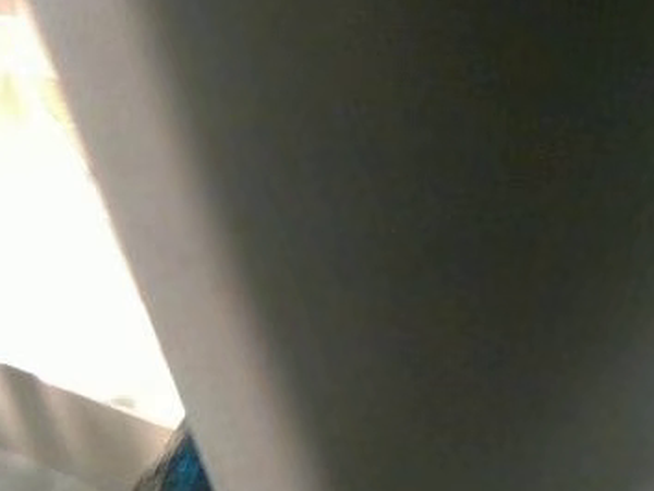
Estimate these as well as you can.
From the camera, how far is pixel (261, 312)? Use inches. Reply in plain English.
From where the picture was taken, pixel (261, 312) is about 2.2 inches away.
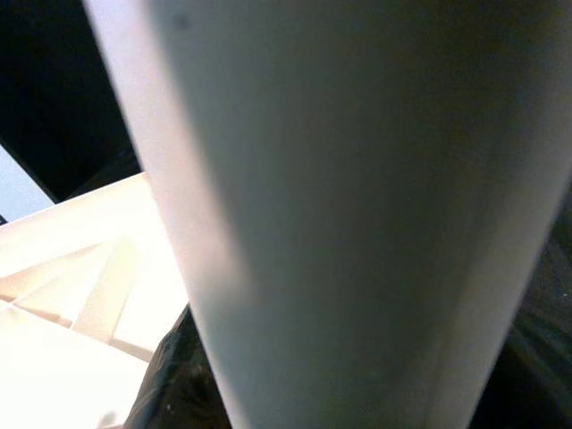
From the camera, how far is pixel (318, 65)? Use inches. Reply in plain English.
From where the picture was taken, pixel (318, 65) is about 1.6 inches away.
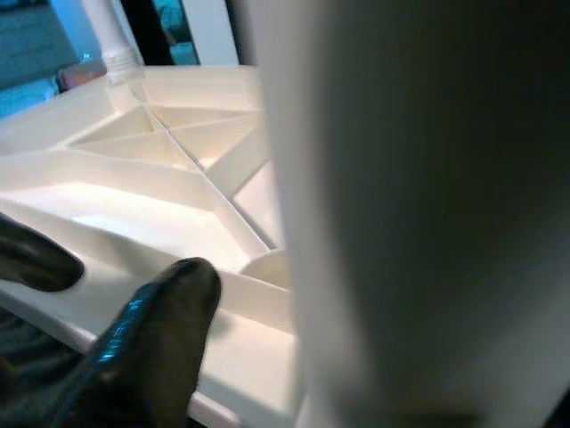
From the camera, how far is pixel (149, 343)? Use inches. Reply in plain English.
From where the picture was taken, pixel (149, 343) is about 2.6 inches away.
